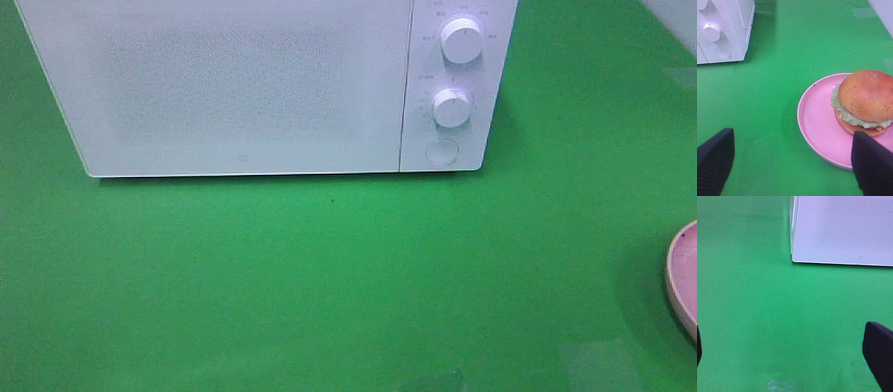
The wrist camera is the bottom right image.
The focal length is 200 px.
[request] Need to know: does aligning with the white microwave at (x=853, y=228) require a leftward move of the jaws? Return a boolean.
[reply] false
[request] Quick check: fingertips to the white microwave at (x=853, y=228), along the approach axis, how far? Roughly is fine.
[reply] The gripper's remaining advance to be level with the white microwave at (x=853, y=228) is 0.37 meters.
